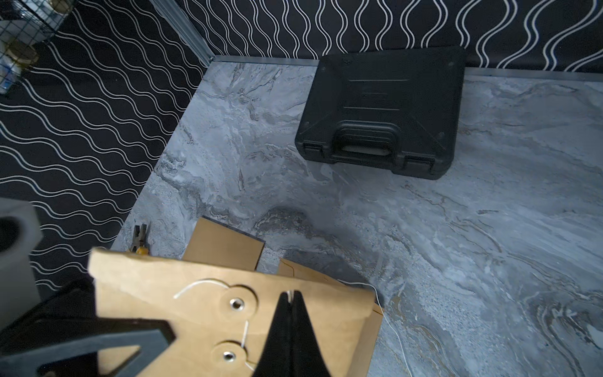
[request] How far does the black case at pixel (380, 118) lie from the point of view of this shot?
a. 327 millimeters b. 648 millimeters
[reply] a
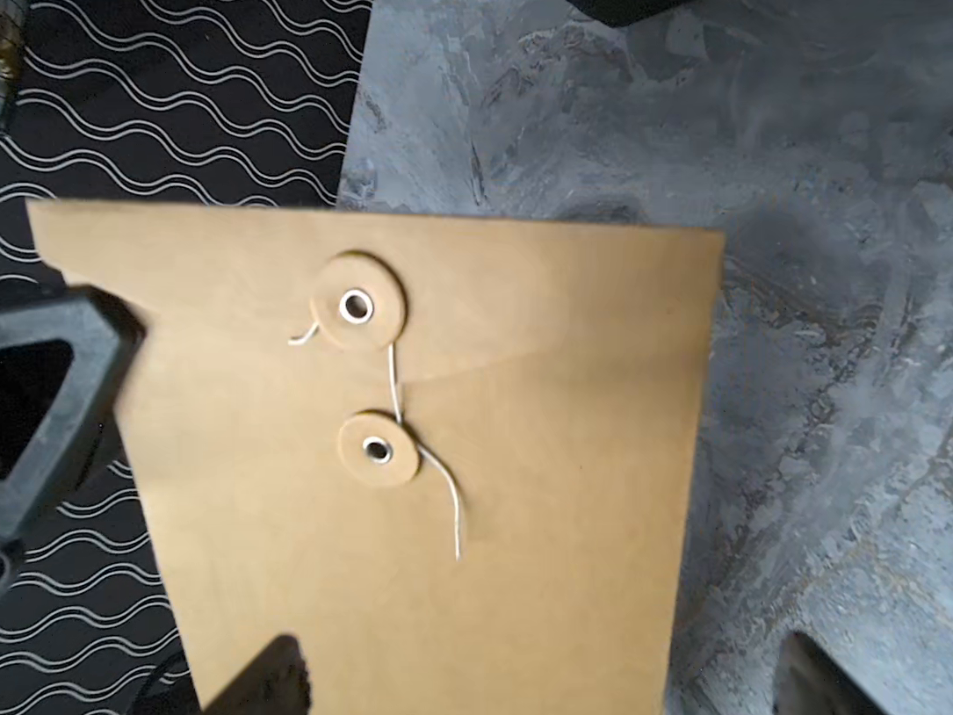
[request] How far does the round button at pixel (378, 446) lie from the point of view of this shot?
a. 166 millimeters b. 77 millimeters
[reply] a
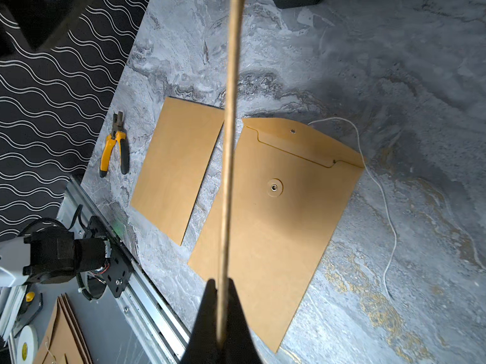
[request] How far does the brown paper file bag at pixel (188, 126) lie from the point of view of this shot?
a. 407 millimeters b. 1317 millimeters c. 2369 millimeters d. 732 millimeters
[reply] a
